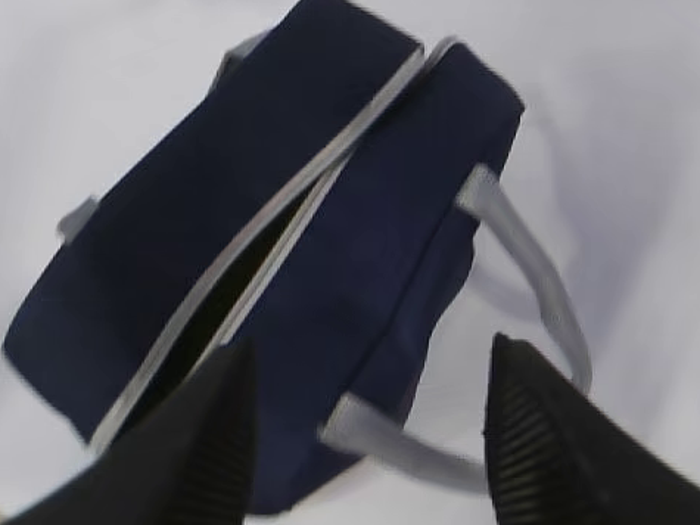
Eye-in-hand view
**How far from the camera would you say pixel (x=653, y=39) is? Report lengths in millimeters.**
540

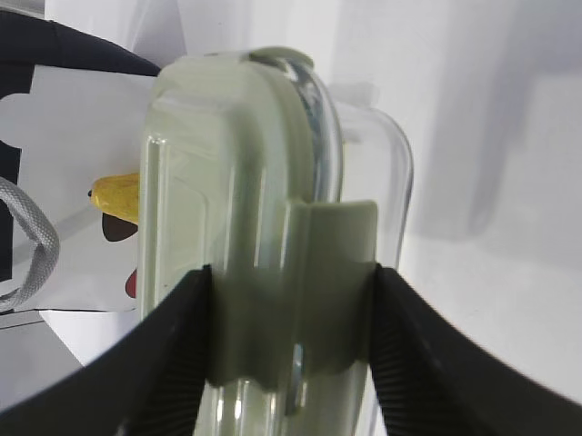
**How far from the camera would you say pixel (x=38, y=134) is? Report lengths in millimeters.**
322

